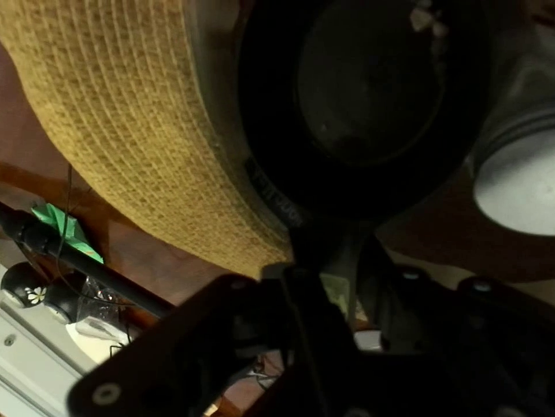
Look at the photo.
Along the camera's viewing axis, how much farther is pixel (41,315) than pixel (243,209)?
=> 1.335 m
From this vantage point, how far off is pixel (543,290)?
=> 0.178 m
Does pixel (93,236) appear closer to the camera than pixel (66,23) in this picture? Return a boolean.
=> False
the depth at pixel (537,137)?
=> 0.116 m
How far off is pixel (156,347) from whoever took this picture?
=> 0.092 m
